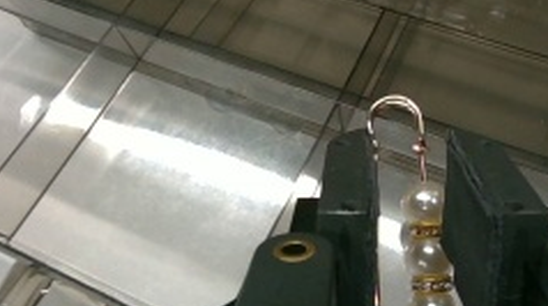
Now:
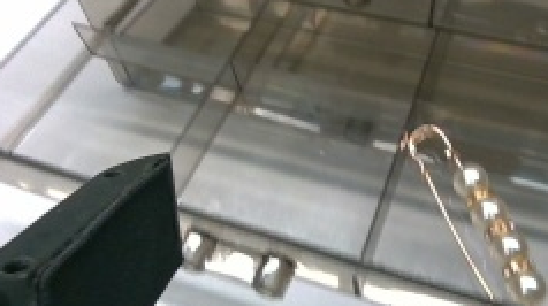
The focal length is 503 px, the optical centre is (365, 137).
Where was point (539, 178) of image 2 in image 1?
hidden
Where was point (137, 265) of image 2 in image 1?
on the gripper
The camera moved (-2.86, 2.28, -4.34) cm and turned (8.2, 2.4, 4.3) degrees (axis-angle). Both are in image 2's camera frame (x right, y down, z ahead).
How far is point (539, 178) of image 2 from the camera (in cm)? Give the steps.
Same point in image 1: hidden, so can't triangulate
Depth ≈ 21.1 cm
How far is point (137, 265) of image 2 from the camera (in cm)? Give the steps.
Same point in image 1: it moves with the camera, so can't triangulate
Depth ≈ 7.8 cm
